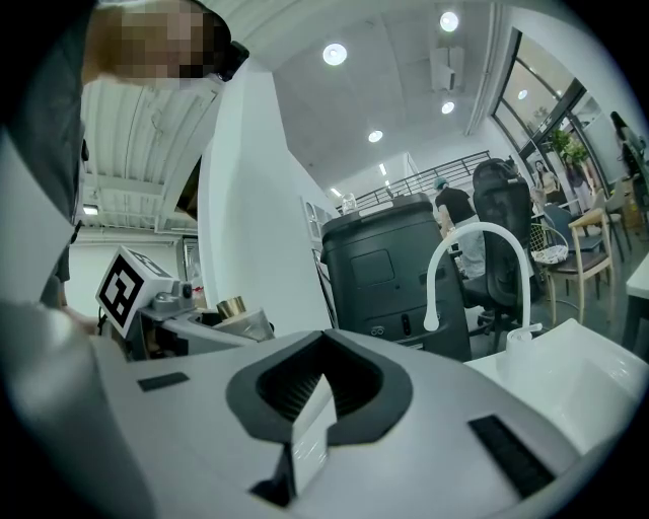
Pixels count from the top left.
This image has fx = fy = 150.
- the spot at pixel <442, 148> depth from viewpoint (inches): 157.4
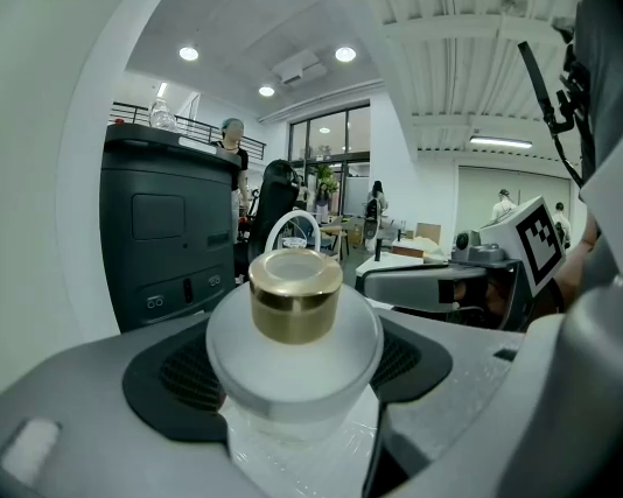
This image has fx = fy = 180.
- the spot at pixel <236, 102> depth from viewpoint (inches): 176.0
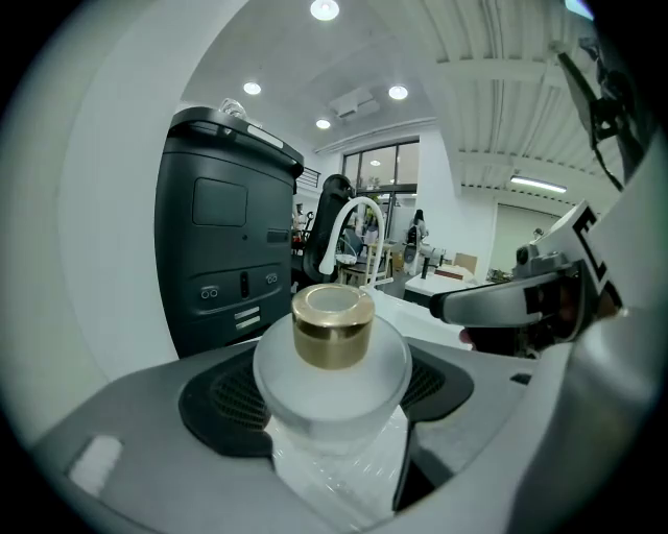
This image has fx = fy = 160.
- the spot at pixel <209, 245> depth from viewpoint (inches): 14.0
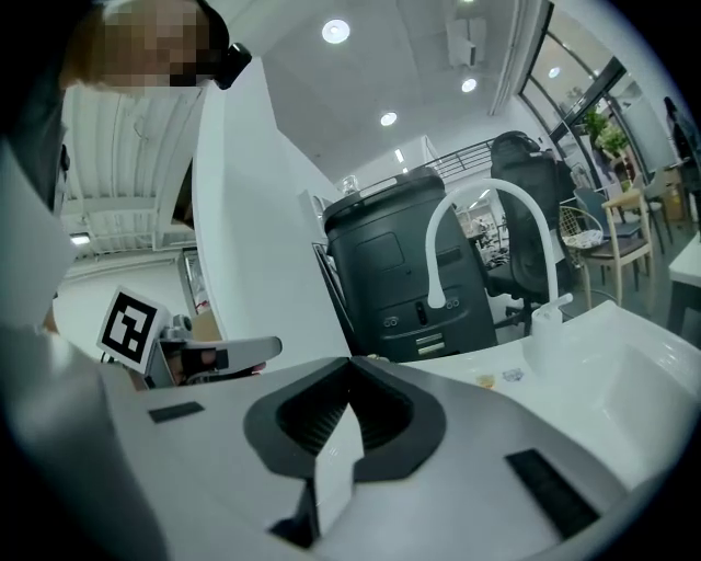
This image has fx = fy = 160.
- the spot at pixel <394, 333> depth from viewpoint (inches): 23.1
